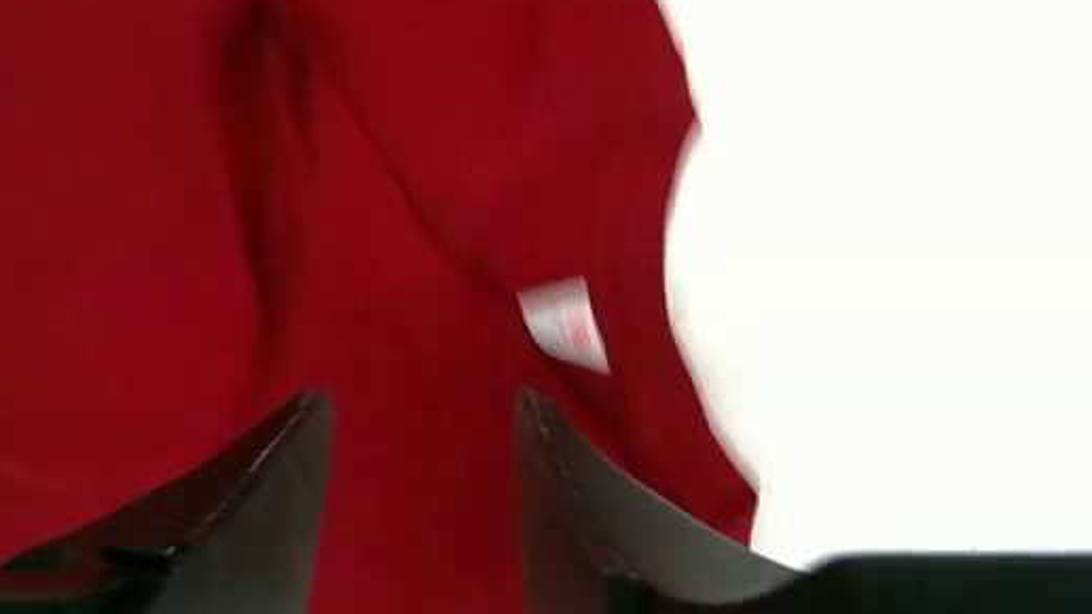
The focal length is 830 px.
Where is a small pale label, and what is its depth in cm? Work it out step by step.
Pixel: (561, 320)
Endpoints: (550, 286), (572, 364)
Size in the image = √((572 − 550)² + (364 − 286)²) = 81 px
True size ≈ 2.8 cm
Depth = focal length × true size ÷ size in the image = 830 × 2.8 ÷ 81 = 28.7 cm
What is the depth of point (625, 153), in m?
0.274
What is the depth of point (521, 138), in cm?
27.3
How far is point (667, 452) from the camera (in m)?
0.292
